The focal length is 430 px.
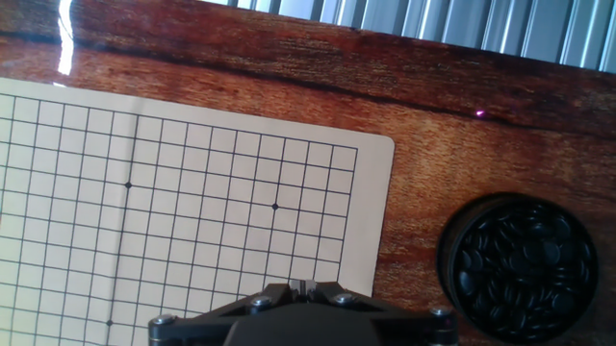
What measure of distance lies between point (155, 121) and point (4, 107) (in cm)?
14.4

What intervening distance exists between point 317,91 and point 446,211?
172 mm

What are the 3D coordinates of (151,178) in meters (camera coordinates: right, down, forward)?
(-0.154, 0.009, 0.421)

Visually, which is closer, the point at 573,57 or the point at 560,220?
the point at 560,220

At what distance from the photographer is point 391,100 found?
0.422m

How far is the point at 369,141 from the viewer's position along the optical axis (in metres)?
0.422

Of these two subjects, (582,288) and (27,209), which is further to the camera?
(27,209)

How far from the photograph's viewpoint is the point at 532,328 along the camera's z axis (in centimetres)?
38.6

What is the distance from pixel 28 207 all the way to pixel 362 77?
0.345 meters

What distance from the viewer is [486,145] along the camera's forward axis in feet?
1.393

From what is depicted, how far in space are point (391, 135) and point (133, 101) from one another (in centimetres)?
25.0

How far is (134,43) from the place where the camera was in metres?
0.416

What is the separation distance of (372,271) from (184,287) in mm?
184

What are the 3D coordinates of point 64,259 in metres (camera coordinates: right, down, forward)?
(-0.238, 0.088, 0.422)

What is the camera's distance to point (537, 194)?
427 mm

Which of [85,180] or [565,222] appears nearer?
[565,222]

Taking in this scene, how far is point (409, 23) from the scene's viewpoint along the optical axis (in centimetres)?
42.0

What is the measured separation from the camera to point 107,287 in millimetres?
424

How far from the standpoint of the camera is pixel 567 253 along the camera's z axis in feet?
1.252

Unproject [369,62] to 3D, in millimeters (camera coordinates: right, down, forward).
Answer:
(56, -102, 420)

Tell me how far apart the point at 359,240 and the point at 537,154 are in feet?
0.632
